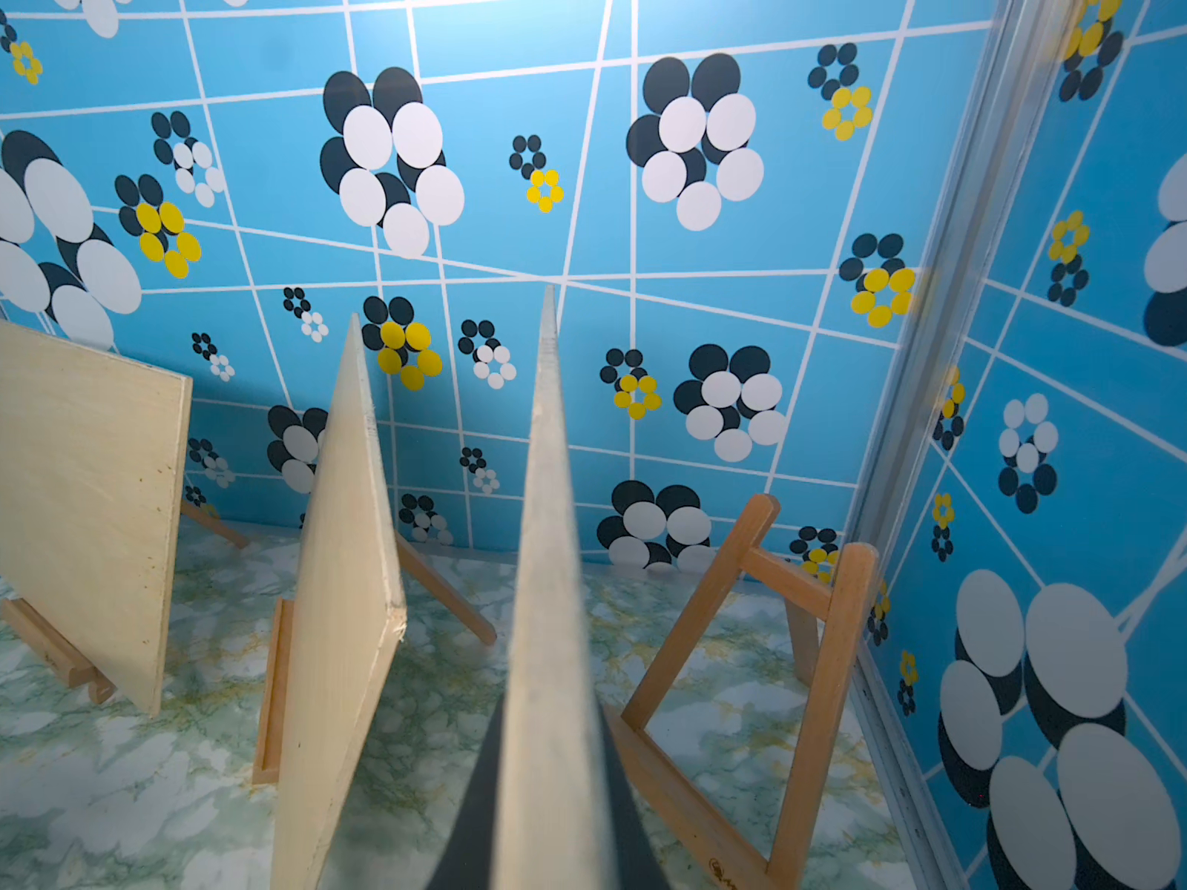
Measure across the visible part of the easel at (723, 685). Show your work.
Real size ≈ 13.9 cm
Endpoints: (649, 667), (841, 715)
Size in the image = √((841 - 649)² + (715 - 667)²) = 198 px
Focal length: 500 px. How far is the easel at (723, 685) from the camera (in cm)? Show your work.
Distance = focal length · real size / size in the image = 500 · 13.9 / 198 = 35.1 cm
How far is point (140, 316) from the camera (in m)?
0.667
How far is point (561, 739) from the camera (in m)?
0.066
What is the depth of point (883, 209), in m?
0.447
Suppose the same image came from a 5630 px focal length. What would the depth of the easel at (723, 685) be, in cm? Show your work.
Distance = focal length · real size / size in the image = 5630 · 13.9 / 198 = 395.2 cm
